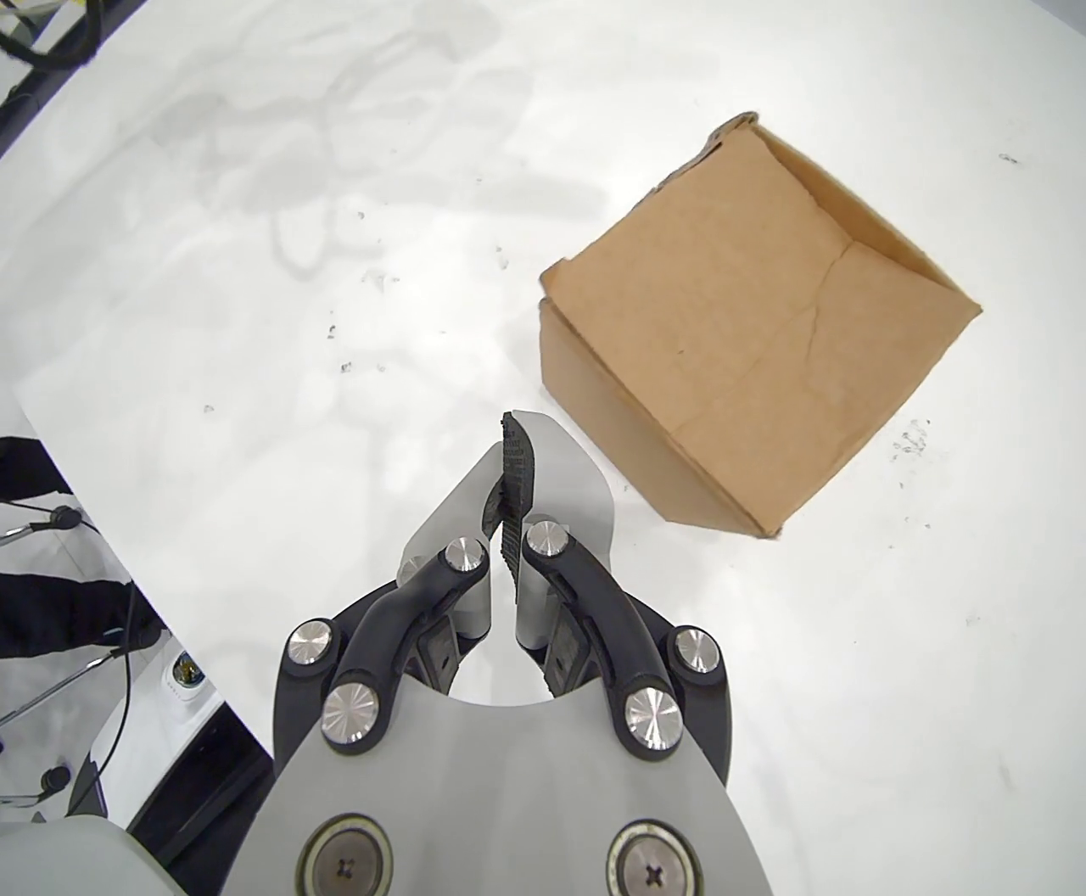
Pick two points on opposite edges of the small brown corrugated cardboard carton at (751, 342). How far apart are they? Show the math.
Physical size: about 7.6 cm
Edges: (624, 217), (859, 449)
Size in pixels = sqrt((859 - 624)^2 + (449 - 217)^2) = 330 px
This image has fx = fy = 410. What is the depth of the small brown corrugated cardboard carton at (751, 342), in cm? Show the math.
Distance from the camera = focal length * physical size / size in pixels = 410 * 7.6 / 330 = 9.4 cm
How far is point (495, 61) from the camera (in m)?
0.21
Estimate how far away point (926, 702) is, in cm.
13.8
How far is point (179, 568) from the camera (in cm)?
18.5
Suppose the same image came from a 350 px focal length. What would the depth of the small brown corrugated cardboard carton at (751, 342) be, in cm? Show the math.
Distance from the camera = focal length * physical size / size in pixels = 350 * 7.6 / 330 = 8.1 cm
